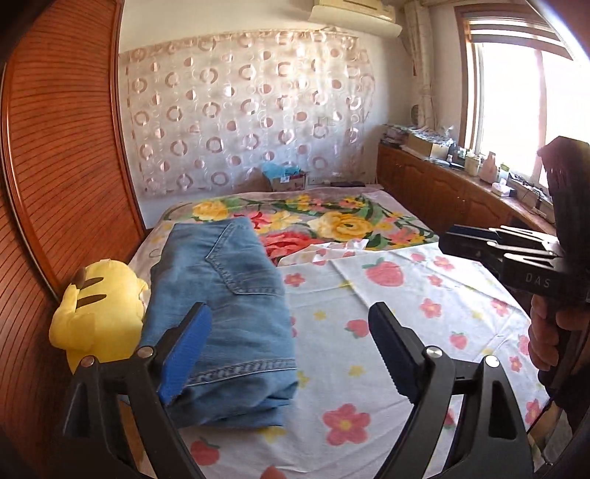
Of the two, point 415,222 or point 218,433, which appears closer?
point 218,433

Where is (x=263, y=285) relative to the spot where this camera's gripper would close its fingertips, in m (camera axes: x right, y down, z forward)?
(-0.029, 0.008, 0.121)

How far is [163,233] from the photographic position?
97.9 cm

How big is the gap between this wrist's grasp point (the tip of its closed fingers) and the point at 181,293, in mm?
151

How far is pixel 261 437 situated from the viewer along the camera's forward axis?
0.175 metres

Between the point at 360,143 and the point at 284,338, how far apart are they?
211.6cm

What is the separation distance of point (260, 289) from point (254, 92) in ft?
6.111

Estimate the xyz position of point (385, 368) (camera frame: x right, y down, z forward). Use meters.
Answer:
(0.121, 0.153, 0.240)

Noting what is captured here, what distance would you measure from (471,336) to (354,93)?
208.5 cm

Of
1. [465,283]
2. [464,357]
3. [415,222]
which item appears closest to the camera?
[464,357]

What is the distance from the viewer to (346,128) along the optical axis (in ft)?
5.943

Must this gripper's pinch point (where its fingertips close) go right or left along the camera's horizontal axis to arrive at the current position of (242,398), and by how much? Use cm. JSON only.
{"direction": "left", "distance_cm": 3.9}

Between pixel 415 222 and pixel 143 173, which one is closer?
pixel 415 222

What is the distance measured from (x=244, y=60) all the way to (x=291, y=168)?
41.90 inches

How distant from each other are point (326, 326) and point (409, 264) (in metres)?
0.231

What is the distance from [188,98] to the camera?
143.6 cm

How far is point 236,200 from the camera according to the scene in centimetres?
130.4

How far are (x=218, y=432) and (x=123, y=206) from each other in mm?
1059

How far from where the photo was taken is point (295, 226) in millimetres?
1090

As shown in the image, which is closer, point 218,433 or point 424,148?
point 218,433

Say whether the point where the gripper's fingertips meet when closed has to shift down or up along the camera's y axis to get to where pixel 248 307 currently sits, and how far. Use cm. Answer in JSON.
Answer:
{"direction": "down", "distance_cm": 2.6}

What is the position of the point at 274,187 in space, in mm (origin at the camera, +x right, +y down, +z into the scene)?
(-117, -483, 1795)

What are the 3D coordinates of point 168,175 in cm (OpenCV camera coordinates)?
(-107.5, -64.0, 174.8)

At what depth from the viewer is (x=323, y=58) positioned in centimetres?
144.0

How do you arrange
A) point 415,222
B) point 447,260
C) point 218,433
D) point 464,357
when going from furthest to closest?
point 415,222 → point 447,260 → point 464,357 → point 218,433

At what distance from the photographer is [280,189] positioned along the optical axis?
5.920 ft

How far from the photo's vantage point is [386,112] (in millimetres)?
1791
